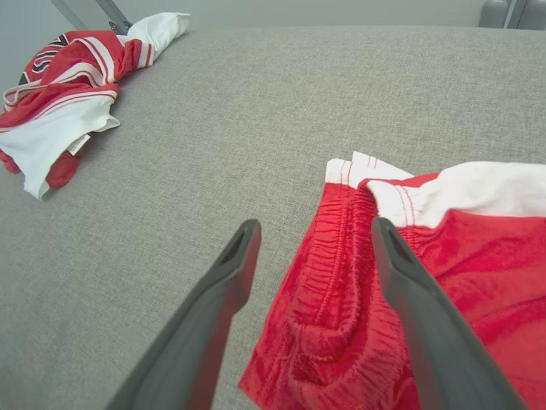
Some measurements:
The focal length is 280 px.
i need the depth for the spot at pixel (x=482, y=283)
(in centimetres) 11 centimetres
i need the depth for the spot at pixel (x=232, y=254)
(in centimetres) 9 centimetres
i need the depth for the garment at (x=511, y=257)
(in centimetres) 11 centimetres
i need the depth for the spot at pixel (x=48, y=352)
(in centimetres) 24 centimetres
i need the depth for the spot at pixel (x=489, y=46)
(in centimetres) 22 centimetres
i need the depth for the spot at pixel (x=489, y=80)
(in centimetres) 20 centimetres
